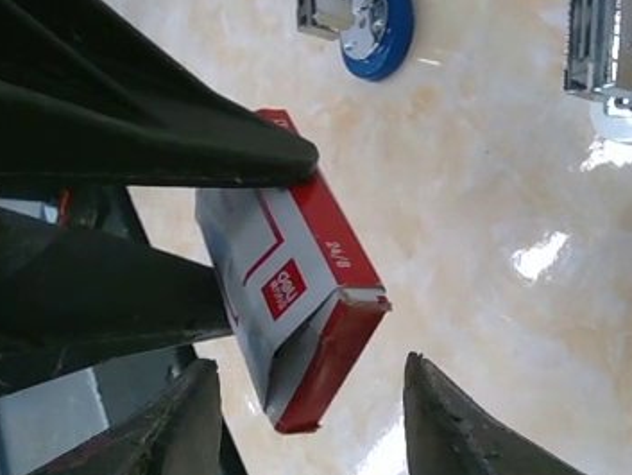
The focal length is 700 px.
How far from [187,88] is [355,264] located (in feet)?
0.182

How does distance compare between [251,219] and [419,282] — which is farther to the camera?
[419,282]

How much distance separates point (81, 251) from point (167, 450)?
95mm

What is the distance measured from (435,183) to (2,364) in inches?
6.43

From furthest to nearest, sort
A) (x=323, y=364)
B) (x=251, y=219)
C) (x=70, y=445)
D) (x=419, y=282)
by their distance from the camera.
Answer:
(x=70, y=445) → (x=419, y=282) → (x=251, y=219) → (x=323, y=364)

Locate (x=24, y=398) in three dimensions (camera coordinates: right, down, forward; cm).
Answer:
(-30.6, 16.9, 73.1)

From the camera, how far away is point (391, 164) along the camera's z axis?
27.8 centimetres

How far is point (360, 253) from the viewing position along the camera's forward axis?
14.1 cm

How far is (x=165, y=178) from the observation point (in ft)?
0.452

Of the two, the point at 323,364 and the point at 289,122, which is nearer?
the point at 323,364

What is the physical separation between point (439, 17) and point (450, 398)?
0.181 meters

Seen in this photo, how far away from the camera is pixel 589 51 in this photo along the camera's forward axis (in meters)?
0.172

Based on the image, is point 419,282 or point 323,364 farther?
point 419,282

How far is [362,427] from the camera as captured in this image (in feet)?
0.932

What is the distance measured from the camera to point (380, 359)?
10.93 inches

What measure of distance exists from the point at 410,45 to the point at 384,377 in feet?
0.422

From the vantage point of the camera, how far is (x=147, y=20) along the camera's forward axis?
1.614ft

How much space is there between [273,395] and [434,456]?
1.72 inches

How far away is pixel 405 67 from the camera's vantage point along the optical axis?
0.273 meters

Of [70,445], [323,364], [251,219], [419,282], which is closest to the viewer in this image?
[323,364]

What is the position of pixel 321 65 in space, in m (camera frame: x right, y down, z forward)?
(0.003, -0.077, 0.319)

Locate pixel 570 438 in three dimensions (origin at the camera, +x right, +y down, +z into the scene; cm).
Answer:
(7.6, 6.0, 20.5)

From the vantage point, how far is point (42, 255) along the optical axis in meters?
0.172
